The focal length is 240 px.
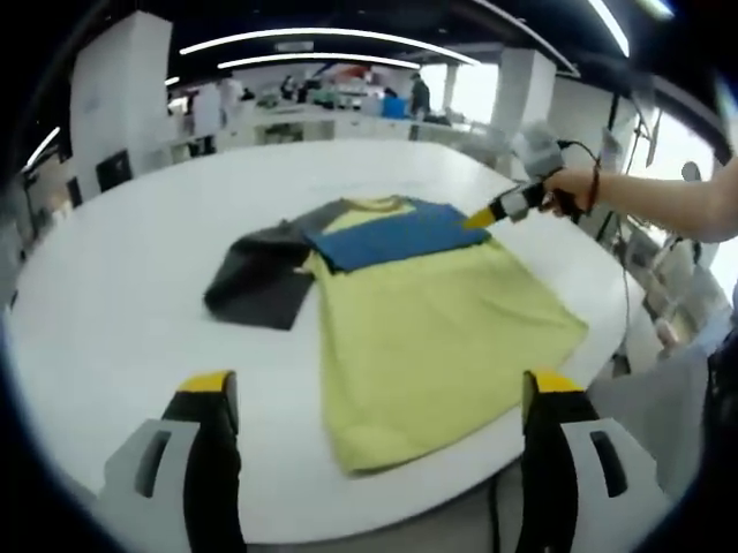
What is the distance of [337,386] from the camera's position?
189mm

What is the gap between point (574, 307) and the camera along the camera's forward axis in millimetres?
289

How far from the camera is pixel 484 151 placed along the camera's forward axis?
7.977 feet

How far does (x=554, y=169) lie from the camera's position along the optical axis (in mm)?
251

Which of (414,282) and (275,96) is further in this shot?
(275,96)

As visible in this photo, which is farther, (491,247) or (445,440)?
(491,247)

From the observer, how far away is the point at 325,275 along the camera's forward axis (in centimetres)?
28.9

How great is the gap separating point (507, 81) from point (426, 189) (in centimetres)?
476.5

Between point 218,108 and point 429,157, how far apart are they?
1.998 meters

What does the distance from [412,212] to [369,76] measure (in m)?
6.368

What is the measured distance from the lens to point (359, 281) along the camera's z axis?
0.289 meters

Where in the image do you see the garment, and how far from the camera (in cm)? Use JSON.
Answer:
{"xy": [427, 322], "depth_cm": 25.1}

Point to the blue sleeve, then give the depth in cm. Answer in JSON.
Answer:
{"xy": [386, 237], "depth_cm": 36.0}

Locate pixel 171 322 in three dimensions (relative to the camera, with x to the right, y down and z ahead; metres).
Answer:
(-0.240, 0.057, 0.203)

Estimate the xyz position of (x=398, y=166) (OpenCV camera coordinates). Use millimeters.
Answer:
(60, -323, 694)

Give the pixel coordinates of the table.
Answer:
[115,300]

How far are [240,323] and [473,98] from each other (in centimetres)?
599.3

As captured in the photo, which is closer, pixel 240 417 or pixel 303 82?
pixel 240 417

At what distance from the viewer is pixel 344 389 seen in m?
0.187

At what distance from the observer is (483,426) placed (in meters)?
0.165
